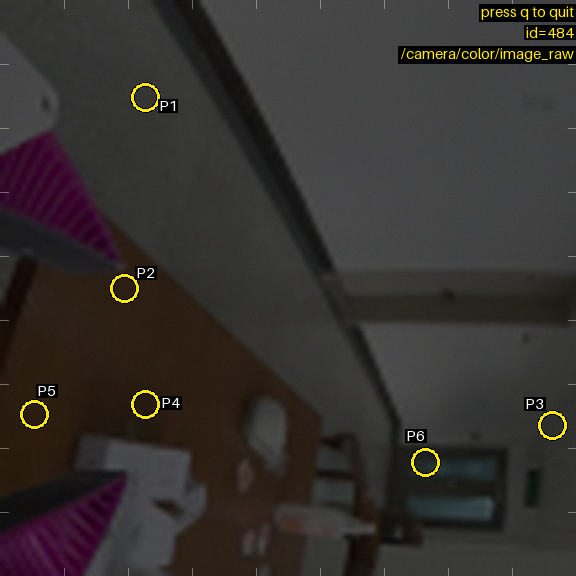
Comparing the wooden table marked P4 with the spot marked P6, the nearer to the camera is the wooden table marked P4.
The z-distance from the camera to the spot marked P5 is 0.27 m.
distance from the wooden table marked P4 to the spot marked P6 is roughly 7.52 m
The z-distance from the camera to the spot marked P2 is 0.37 m.
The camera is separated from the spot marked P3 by 6.09 m.
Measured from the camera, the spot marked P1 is 1.49 m away.
